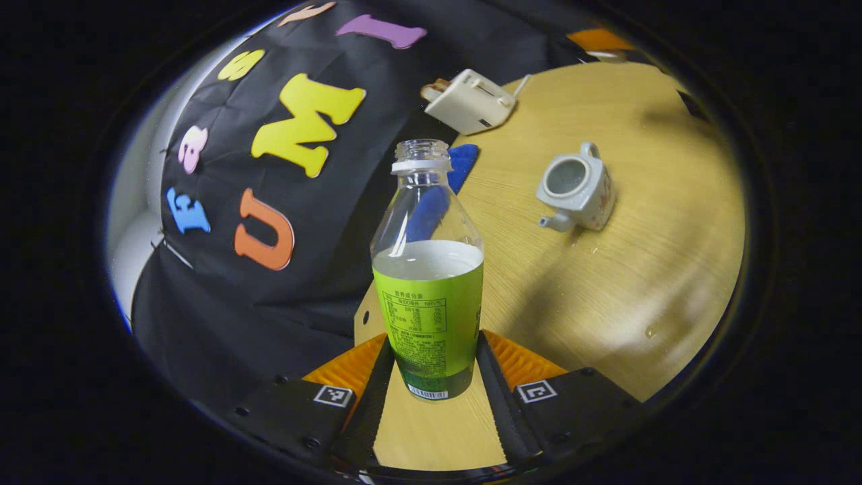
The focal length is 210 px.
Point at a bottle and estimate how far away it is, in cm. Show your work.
Position in the image: (426, 244)
Edges: (372, 270), (482, 270)
Size in pixels = 482 − 372 = 110 px
Actual size ≈ 5.1 cm
Distance = focal length × actual size / size in pixels = 210 × 5.1 / 110 = 9.7 cm
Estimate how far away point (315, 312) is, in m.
0.760
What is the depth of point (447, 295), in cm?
9.1
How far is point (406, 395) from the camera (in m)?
0.276
